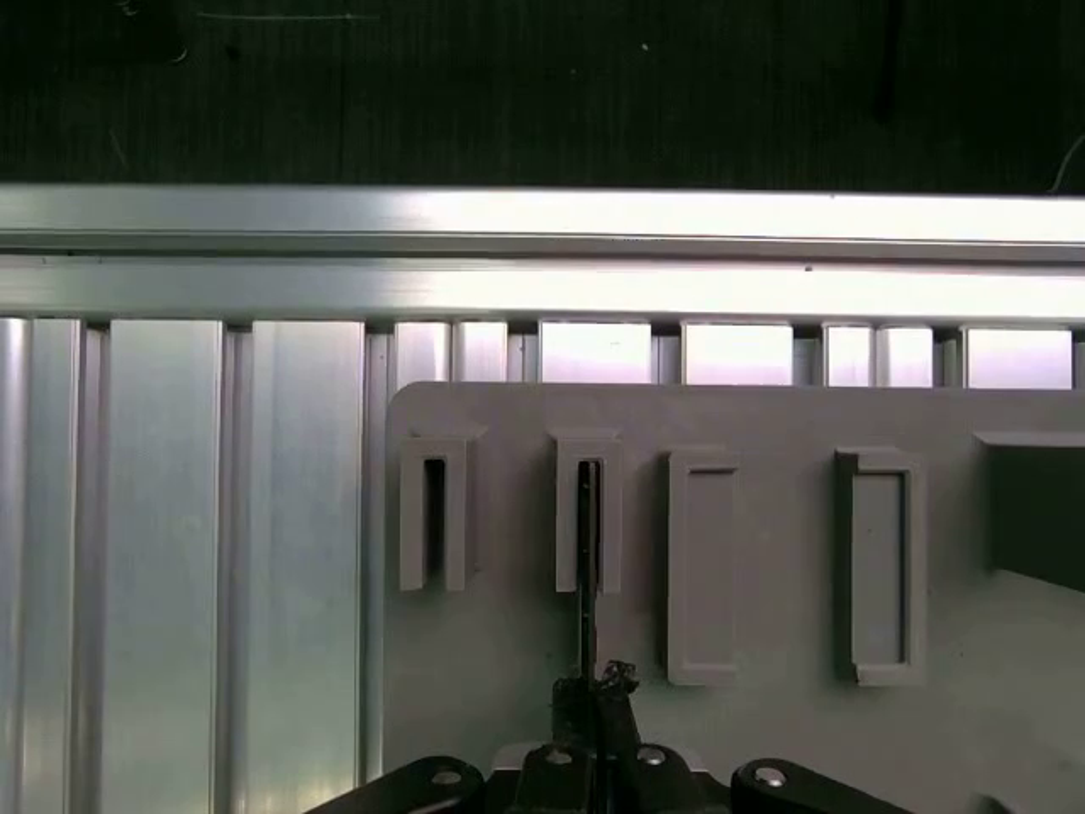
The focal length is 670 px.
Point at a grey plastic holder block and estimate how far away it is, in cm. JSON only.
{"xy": [702, 473], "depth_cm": 17.1}
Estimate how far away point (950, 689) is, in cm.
17.9
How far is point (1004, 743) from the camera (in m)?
0.179
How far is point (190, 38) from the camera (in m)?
1.005
